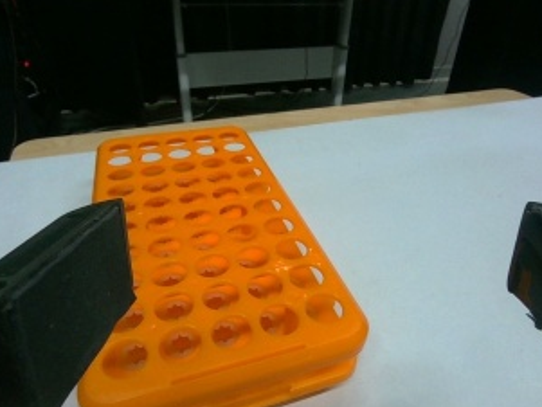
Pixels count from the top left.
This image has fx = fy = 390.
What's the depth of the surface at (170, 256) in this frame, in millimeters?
220 millimeters or so.
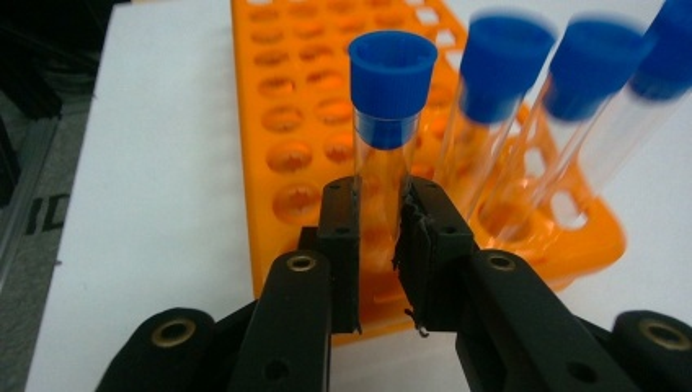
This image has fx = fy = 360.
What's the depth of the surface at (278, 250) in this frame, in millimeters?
102 millimeters or so.
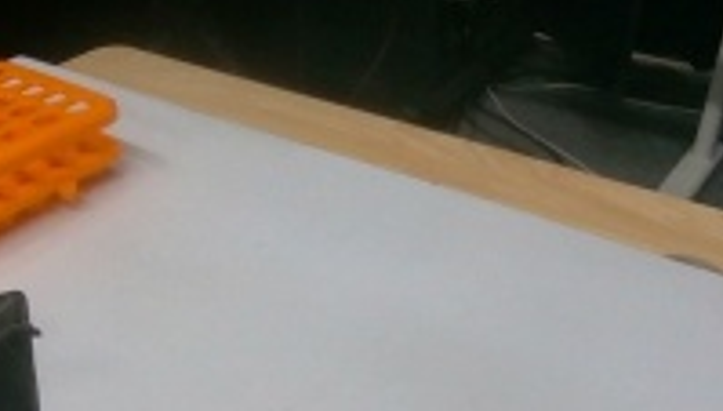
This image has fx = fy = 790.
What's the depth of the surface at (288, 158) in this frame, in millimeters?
515 millimeters or so.
